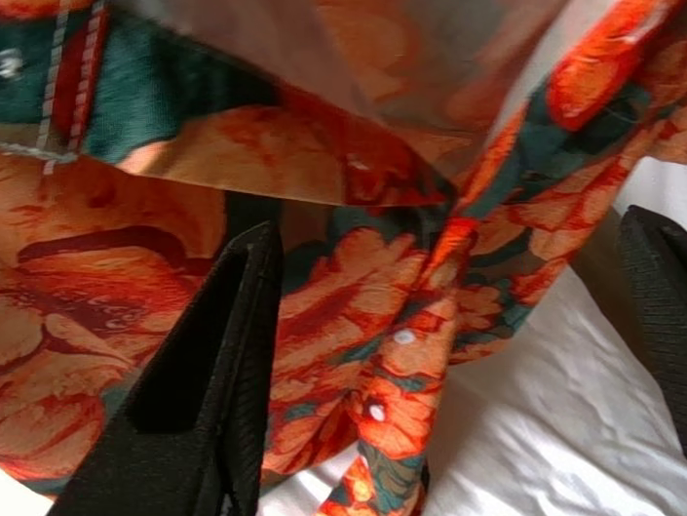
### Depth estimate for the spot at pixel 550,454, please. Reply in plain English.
Estimated at 65.2 centimetres.

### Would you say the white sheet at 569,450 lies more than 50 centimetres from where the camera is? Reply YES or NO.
YES

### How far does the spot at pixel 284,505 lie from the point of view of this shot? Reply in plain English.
Estimated at 59.9 centimetres.

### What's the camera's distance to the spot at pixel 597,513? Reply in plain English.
Around 62.0 centimetres.

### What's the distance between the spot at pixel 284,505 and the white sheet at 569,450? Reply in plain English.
That's roughly 30.5 centimetres.

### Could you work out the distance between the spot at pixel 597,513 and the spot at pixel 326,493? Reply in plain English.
27.8 centimetres or so.

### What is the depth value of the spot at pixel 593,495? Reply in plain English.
It's 63.0 centimetres away.

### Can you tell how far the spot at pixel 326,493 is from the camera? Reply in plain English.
The depth is 60.6 centimetres.

